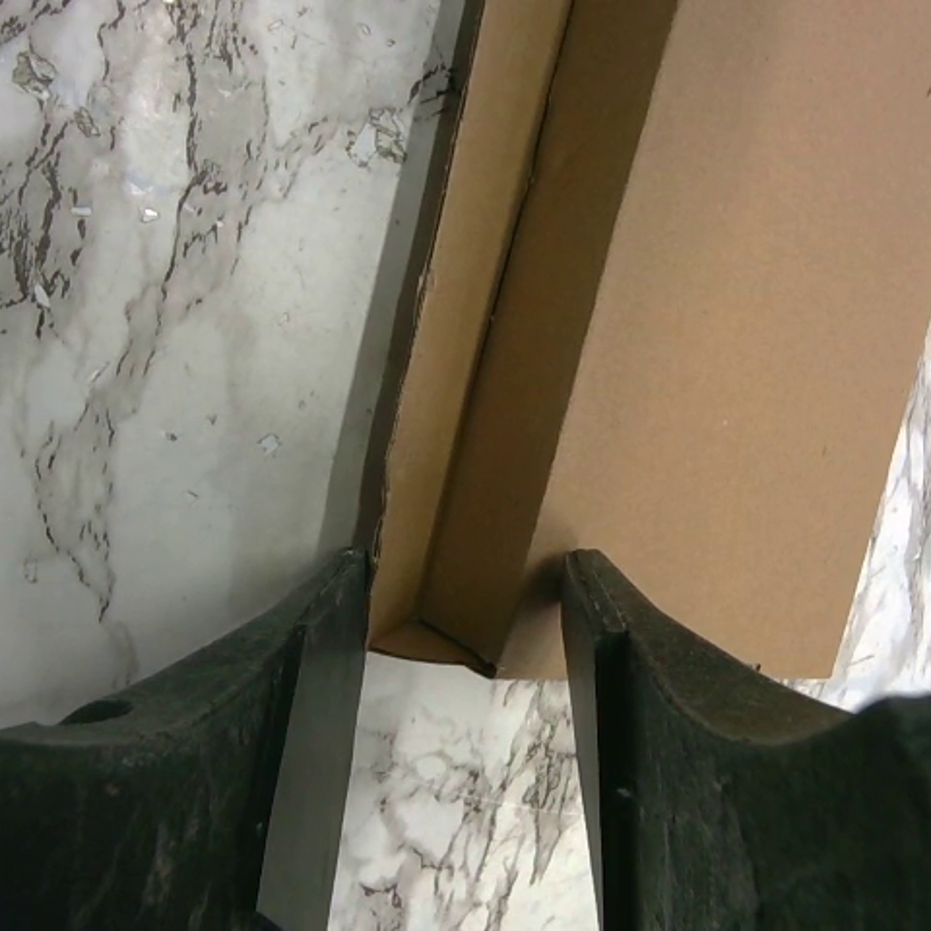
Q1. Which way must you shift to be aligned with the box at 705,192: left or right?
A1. right

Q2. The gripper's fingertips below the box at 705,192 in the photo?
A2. yes

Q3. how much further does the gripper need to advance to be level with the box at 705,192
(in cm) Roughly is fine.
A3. ~6cm

